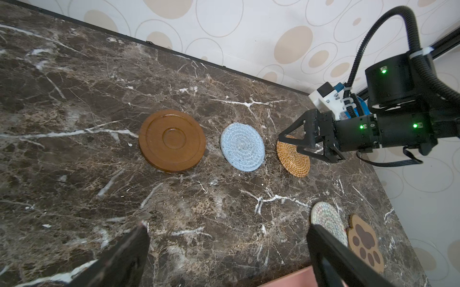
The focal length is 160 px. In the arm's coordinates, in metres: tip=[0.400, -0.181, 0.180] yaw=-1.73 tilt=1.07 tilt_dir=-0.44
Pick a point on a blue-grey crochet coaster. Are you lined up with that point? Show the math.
Blue-grey crochet coaster: pixel (241, 142)
Where the gripper would land if lowered vertically: (175, 240)
Gap right in the picture ≈ 0.109 m
Gap up in the picture ≈ 0.169 m
Picture right, in the arm's axes = (cos(yaw), sin(yaw)) = (cos(-1.73), sin(-1.73)) = (-0.159, -0.987)
Picture up, in the arm's axes = (-sin(yaw), cos(yaw)) = (0.987, -0.159)
Move = gap right * picture right + gap up * picture up = 0.109 * (-0.159, -0.987) + 0.169 * (0.987, -0.159) = (0.149, -0.134) m
New position = tip + move = (0.400, -0.181) + (0.149, -0.134) = (0.549, -0.315) m
Length of the move = sqrt(0.149^2 + (-0.134)^2) = 0.200 m
Lined up (within 0.02 m)? 0.200 >= 0.02, so no
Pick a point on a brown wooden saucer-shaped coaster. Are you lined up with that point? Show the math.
Brown wooden saucer-shaped coaster: pixel (171, 135)
Where the gripper would land if lowered vertically: (175, 240)
Gap right in the picture ≈ -0.032 m
Gap up in the picture ≈ 0.149 m
Picture right, in the arm's axes = (cos(yaw), sin(yaw)) = (cos(-1.73), sin(-1.73)) = (-0.159, -0.987)
Picture up, in the arm's axes = (-sin(yaw), cos(yaw)) = (0.987, -0.159)
Move = gap right * picture right + gap up * picture up = -0.032 * (-0.159, -0.987) + 0.149 * (0.987, -0.159) = (0.152, 0.008) m
New position = tip + move = (0.400, -0.181) + (0.152, 0.008) = (0.552, -0.173) m
Length of the move = sqrt(0.152^2 + 0.008^2) = 0.152 m
Lined up (within 0.02 m)? 0.152 >= 0.02, so no
